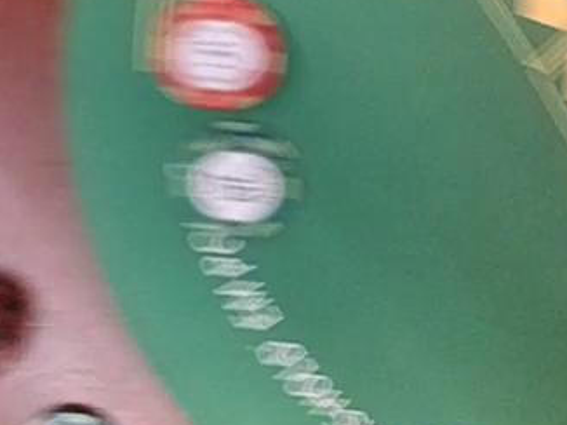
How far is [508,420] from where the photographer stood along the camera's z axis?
25.5cm

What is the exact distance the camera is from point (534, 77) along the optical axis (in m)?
0.250

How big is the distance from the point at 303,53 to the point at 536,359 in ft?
0.573

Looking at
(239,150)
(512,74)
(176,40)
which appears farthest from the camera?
(512,74)

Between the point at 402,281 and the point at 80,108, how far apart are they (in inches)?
5.79

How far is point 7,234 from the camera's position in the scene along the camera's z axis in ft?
0.707

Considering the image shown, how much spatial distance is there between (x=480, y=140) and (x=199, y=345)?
0.146 m

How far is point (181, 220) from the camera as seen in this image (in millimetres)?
225

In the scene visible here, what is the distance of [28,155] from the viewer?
216 mm

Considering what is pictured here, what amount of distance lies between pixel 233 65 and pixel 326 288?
9.5cm

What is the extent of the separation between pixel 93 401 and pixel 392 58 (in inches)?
7.36

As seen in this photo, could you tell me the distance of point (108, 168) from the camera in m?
0.219

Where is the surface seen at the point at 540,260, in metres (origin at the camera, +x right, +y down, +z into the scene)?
(0.118, 0.022, 0.253)

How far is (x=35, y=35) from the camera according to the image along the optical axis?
0.702ft

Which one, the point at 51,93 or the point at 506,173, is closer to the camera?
the point at 51,93

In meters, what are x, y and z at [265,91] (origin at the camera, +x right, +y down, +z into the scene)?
(-0.006, -0.043, 0.209)

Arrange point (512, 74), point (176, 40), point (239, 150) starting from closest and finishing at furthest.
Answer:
point (176, 40) < point (239, 150) < point (512, 74)

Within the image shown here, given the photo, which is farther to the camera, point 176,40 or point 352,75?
point 352,75

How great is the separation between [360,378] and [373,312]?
0.094 feet

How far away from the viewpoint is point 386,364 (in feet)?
0.795

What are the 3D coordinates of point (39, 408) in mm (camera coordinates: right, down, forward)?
(-99, 82, 220)

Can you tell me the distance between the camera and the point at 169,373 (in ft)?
0.743

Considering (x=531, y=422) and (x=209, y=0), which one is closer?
(x=209, y=0)
